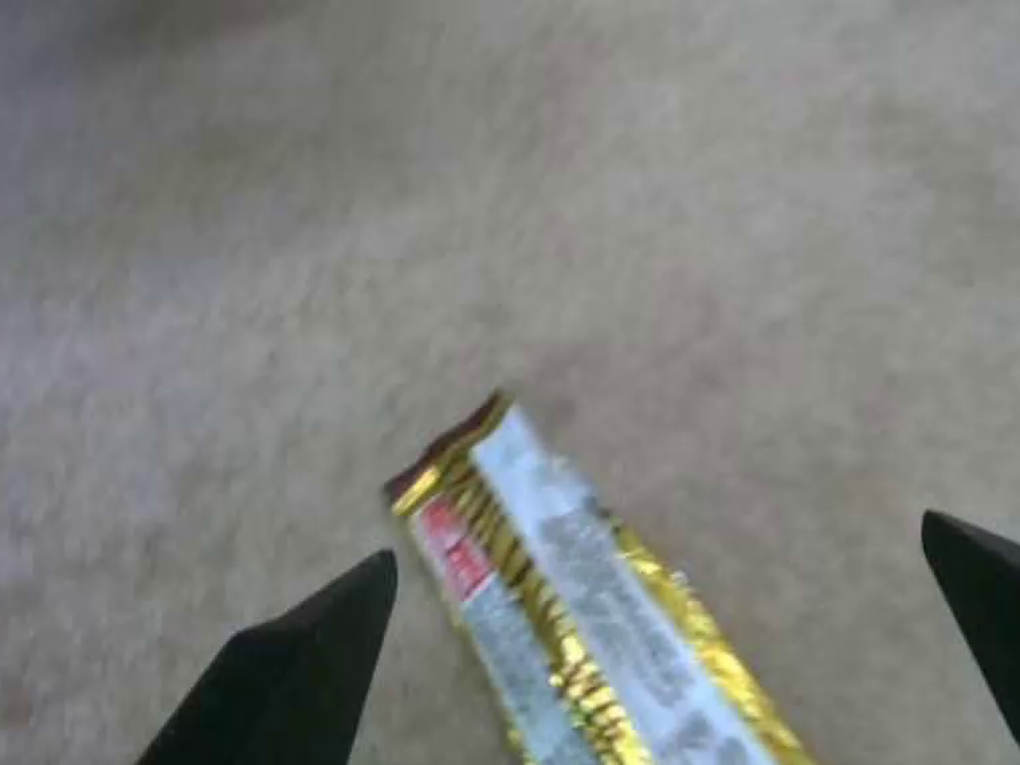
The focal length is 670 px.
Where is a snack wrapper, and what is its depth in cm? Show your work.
Location: (623, 683)
Opposite edges: (520, 757), (730, 649)
Apparent size = sqrt((730 - 520)^2 + (757 - 649)^2) = 236 px
Real size: about 7.2 cm
Depth = focal length * real size / apparent size = 670 * 7.2 / 236 = 20.4 cm
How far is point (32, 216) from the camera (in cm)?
29.5
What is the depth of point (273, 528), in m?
0.232
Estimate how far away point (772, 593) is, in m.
0.228
